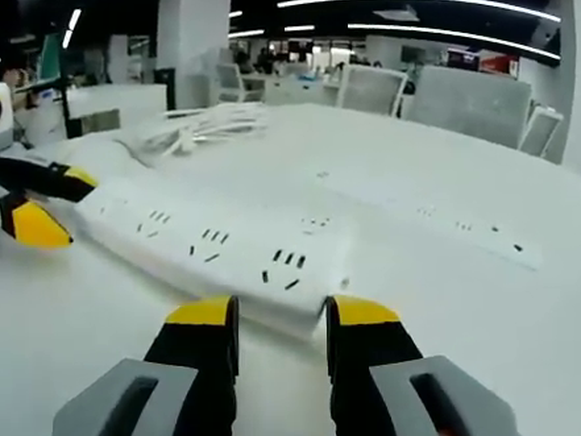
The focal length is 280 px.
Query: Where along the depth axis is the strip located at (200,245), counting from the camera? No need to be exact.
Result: ~15 centimeters
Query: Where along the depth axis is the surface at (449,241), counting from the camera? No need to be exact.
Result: ~20 centimeters
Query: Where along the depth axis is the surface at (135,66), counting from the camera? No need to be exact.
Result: ~412 centimeters
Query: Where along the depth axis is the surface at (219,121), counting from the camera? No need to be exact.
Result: ~41 centimeters
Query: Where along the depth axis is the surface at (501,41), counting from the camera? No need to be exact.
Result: ~288 centimeters
